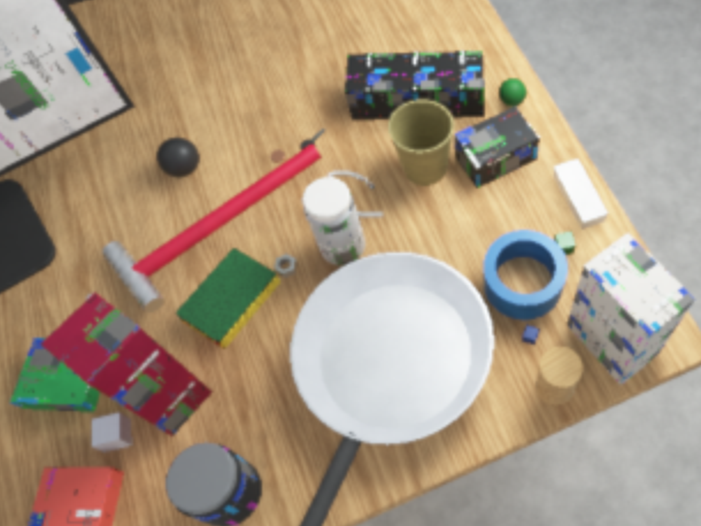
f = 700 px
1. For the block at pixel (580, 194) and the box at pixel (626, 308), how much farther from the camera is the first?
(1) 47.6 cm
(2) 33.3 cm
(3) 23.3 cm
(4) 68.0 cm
3
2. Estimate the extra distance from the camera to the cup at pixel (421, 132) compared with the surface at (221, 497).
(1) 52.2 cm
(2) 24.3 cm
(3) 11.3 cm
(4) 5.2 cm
2
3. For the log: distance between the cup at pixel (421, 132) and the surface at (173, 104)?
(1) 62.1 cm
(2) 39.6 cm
2
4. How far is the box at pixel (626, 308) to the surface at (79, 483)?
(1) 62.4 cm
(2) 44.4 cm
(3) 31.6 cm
1
